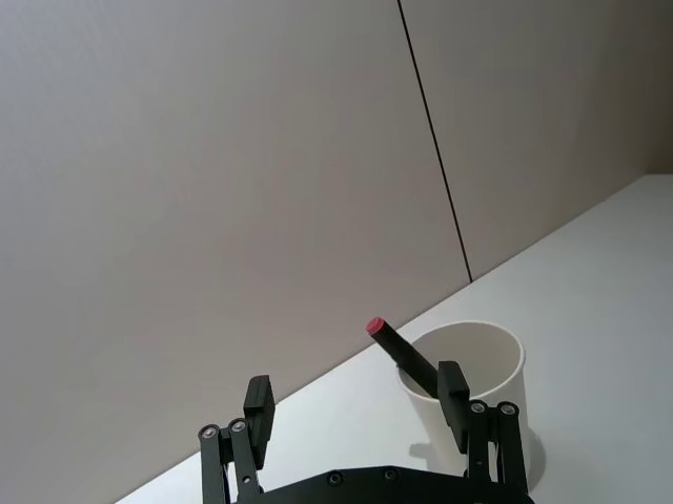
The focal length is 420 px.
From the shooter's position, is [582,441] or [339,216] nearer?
[582,441]

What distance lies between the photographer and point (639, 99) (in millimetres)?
698

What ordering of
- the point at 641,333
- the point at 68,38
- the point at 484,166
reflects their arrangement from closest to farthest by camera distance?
the point at 68,38 → the point at 641,333 → the point at 484,166

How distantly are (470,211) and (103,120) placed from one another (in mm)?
456

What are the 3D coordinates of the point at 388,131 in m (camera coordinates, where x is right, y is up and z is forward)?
(0.061, 0.140, 0.506)

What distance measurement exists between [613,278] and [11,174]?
0.64 metres

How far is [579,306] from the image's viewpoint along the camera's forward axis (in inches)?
18.77

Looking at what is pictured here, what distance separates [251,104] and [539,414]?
15.86 inches

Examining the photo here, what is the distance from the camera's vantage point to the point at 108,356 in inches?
16.04

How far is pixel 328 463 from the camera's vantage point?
0.38m

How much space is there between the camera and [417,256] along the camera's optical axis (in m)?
0.56

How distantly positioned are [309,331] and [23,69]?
14.74 inches

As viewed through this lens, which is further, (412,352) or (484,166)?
(484,166)

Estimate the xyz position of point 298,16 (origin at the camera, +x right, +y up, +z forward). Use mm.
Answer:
(-43, 244, 436)

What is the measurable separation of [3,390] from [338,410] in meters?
0.32

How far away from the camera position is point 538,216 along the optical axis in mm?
645

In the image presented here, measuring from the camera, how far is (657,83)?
711mm

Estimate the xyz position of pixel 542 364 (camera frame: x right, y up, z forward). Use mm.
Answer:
(203, -119, 410)

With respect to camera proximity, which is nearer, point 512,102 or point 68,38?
point 68,38

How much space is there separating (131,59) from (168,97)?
0.04 meters

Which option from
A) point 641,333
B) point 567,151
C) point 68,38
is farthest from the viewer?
point 567,151

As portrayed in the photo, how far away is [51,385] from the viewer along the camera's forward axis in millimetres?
389

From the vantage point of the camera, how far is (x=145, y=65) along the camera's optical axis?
382 millimetres
